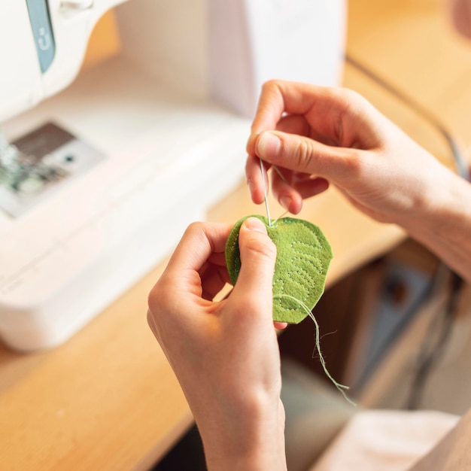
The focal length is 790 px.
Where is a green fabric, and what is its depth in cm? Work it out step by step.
Pixel: (290, 265)
Opposite edges: (262, 216), (313, 307)
Size in pixels = √((313 − 262)² + (307 − 216)²) = 104 px
Actual size ≈ 5.2 cm
Depth = focal length × actual size / size in pixels = 790 × 5.2 / 104 = 39.5 cm
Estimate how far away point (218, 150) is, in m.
0.53
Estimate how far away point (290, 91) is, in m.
0.46
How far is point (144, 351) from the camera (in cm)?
47.7
